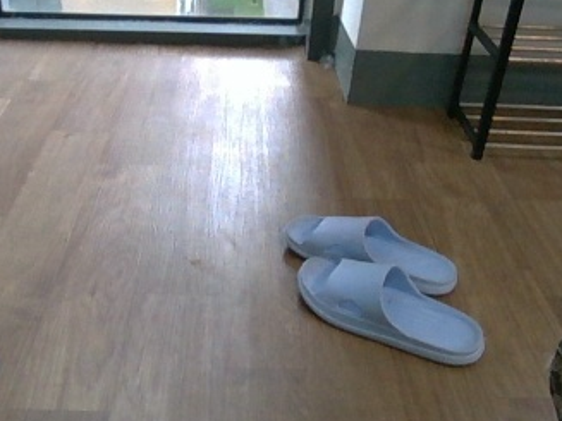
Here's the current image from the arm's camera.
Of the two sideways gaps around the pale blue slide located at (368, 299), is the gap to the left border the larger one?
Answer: Yes.
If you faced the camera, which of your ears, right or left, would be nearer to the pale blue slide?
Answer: Left.
